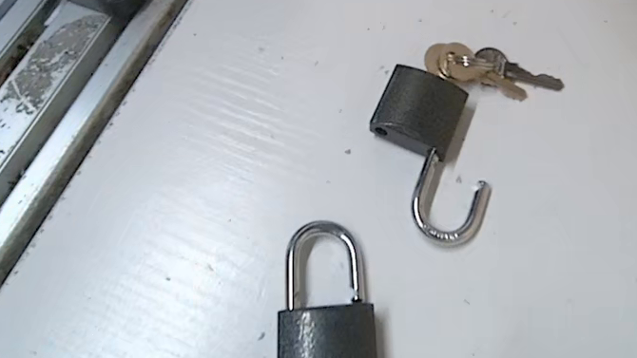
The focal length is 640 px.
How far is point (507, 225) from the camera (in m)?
0.240
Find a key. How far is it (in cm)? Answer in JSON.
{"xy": [486, 55], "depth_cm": 27.2}
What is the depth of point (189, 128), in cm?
25.3
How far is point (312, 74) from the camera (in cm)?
26.9
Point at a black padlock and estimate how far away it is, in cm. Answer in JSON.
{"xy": [416, 114], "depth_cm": 24.8}
